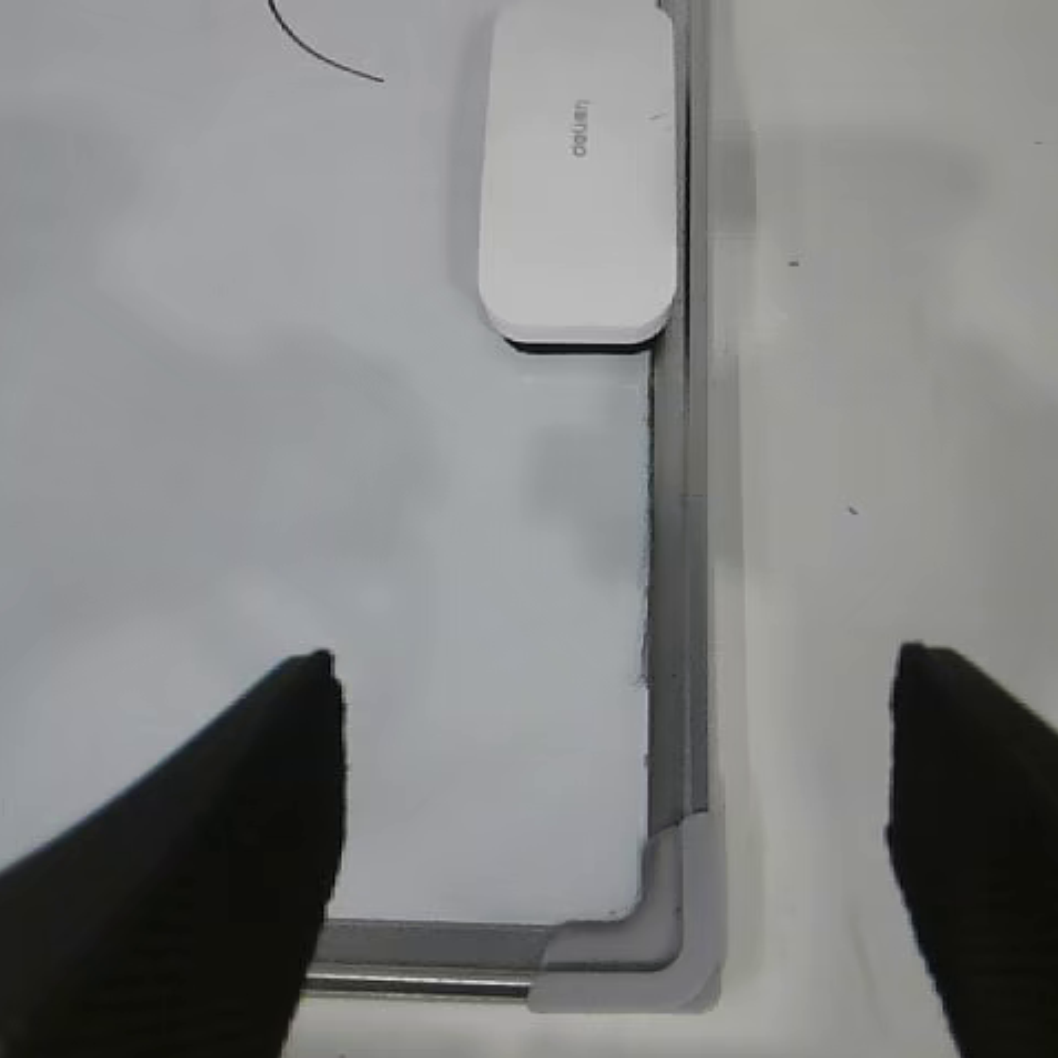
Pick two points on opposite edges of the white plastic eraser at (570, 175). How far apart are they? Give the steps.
Actual size: about 6.3 cm
Edges: (484, 175), (677, 175)
Size in pixels = 677 - 484 = 193 px
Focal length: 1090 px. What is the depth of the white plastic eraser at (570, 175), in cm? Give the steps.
Distance = focal length * actual size / size in pixels = 1090 * 6.3 / 193 = 35.6 cm
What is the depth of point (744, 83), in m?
0.402
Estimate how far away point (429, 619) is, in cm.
31.3
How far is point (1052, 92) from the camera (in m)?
0.405
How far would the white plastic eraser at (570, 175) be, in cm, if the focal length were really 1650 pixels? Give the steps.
Distance = focal length * actual size / size in pixels = 1650 * 6.3 / 193 = 53.9 cm
